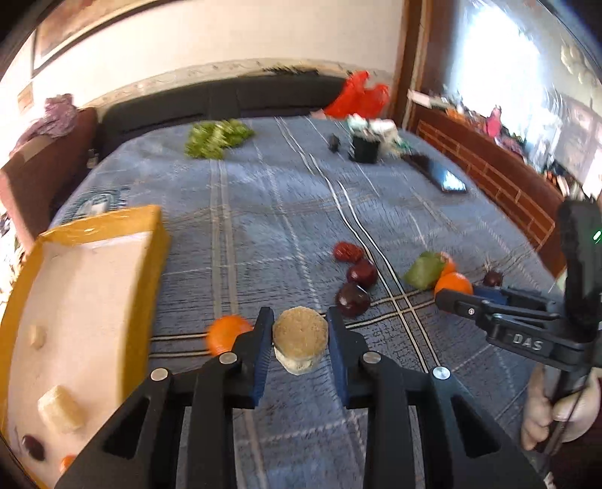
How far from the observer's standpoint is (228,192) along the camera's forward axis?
0.29 m

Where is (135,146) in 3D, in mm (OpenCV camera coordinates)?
(-406, -264, 419)

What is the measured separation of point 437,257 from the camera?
19.3cm

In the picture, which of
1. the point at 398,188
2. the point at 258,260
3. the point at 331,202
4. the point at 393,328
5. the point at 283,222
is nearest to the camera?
the point at 393,328

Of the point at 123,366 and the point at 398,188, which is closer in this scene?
the point at 123,366

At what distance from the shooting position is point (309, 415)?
12.5cm

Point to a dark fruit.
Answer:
[33, 447]

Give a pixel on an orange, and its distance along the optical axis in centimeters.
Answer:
(226, 333), 13.9 centimeters

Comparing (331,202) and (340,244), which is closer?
(340,244)

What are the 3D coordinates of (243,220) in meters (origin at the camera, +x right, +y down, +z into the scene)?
(-0.063, -0.036, 0.252)

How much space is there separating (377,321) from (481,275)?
16.4cm

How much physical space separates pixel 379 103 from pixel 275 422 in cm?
127.1

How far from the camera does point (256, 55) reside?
1099 millimetres

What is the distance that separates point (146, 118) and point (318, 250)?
58.62 inches

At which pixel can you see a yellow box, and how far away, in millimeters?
(113, 233), 211 millimeters

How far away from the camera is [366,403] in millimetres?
64

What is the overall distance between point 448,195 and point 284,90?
126.4 cm

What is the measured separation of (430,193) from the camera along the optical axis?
337mm

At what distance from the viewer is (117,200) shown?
0.27 meters

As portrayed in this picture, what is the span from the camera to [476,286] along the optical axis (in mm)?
169
